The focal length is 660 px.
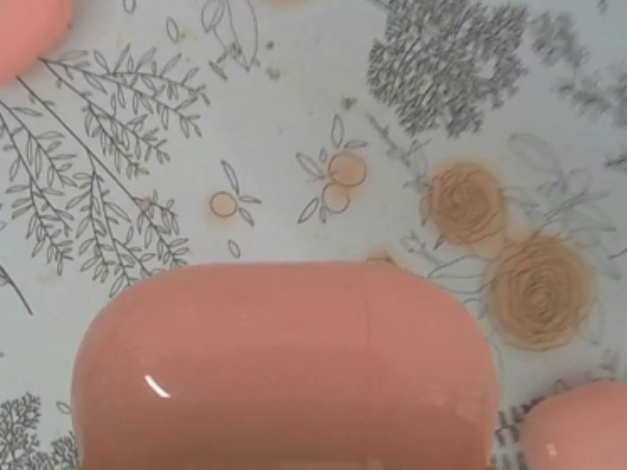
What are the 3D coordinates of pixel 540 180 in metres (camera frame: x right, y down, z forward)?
(0.078, -0.019, 0.233)

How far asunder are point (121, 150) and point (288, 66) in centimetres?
6.0

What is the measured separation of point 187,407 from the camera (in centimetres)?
6.2

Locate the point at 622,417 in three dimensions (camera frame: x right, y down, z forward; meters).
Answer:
(0.101, 0.060, 0.218)

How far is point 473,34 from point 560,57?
0.106ft

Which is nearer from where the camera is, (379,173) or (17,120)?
(17,120)

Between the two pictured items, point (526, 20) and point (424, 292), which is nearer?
point (424, 292)

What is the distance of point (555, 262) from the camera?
234 millimetres

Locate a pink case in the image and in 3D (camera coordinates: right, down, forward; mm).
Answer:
(281, 433), at (-3, 19, 63)

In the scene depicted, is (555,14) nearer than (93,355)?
No

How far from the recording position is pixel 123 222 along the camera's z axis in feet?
0.680

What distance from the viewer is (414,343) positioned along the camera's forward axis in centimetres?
6.4

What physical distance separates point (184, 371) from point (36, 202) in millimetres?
160

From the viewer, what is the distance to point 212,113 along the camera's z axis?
0.212 m

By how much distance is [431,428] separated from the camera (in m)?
0.064

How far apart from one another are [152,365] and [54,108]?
16.4cm

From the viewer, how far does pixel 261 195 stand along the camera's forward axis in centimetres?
21.5

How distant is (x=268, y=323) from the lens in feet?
0.208
